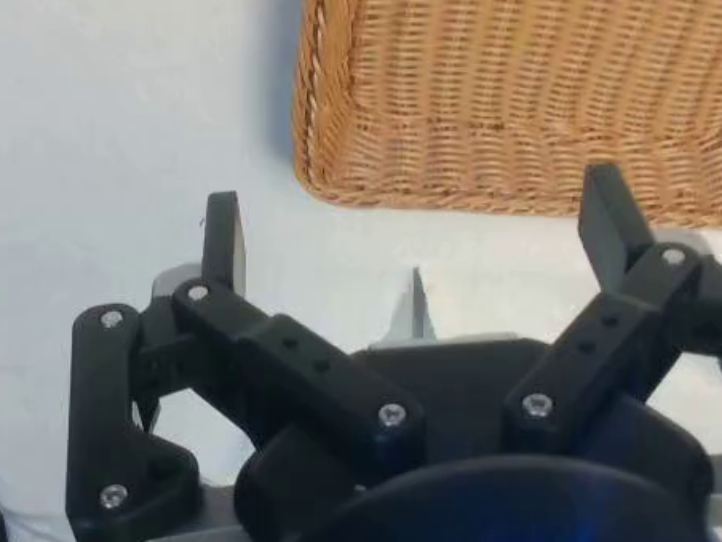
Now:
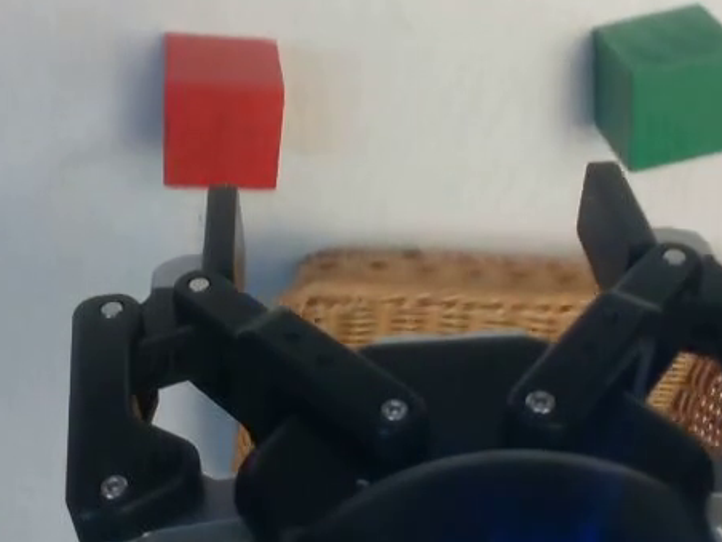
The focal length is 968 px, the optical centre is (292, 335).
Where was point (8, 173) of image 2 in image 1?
out of view
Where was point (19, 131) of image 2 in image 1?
out of view
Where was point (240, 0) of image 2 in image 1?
out of view
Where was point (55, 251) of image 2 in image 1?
out of view
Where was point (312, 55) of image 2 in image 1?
out of view
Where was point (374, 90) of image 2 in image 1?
out of view
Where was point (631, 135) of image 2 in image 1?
out of view
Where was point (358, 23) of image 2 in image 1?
out of view
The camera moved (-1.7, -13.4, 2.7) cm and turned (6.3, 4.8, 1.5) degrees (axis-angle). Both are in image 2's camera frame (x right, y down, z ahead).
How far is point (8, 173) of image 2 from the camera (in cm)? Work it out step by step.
Match in image 1: out of view, so can't triangulate
Depth by eye ~ 46.7 cm
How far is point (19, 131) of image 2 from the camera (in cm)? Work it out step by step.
Match in image 1: out of view, so can't triangulate
Depth by eye ~ 45.4 cm
